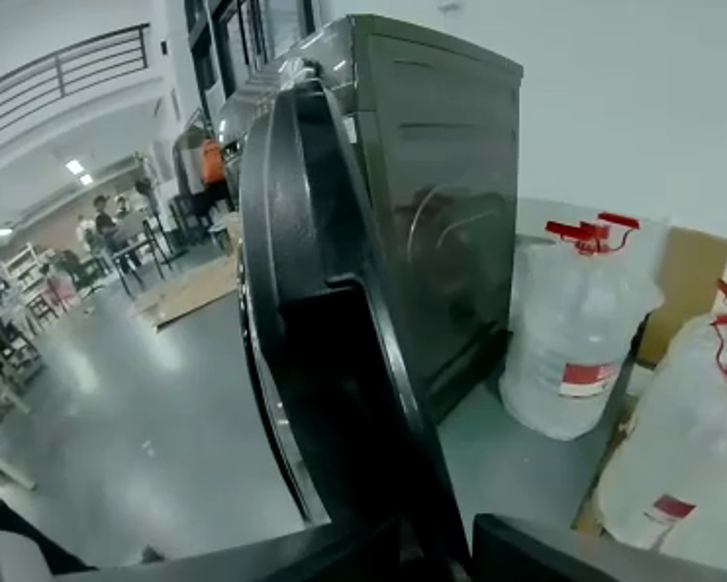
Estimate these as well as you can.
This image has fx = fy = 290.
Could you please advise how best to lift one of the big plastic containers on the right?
By its handle, keeping it upright
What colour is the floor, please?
Grey
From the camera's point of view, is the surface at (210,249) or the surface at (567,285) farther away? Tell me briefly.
My answer is the surface at (210,249).
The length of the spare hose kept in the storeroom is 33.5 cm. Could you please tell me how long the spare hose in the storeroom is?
The spare hose in the storeroom is 33.5 cm long.
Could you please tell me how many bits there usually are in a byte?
Eight bits
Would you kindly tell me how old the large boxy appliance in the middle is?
I'm sorry, but I can't tell its age from the photo.
